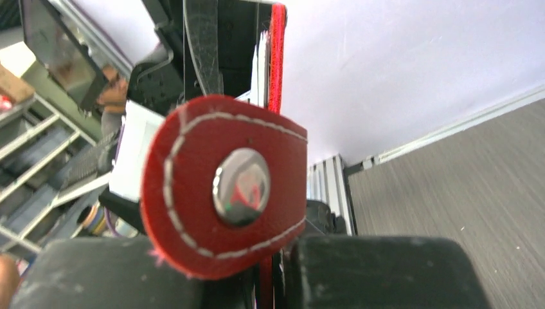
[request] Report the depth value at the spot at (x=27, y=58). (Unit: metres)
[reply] About 3.38 metres.
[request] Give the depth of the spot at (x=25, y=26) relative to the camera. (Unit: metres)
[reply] About 0.58 metres from the camera.
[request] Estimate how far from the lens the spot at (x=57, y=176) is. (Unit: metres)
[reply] 3.38 metres or so.
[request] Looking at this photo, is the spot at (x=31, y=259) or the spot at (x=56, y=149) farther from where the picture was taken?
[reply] the spot at (x=56, y=149)
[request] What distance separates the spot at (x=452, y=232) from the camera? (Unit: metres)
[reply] It's roughly 0.44 metres from the lens.
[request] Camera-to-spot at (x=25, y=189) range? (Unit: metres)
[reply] That's 3.09 metres.
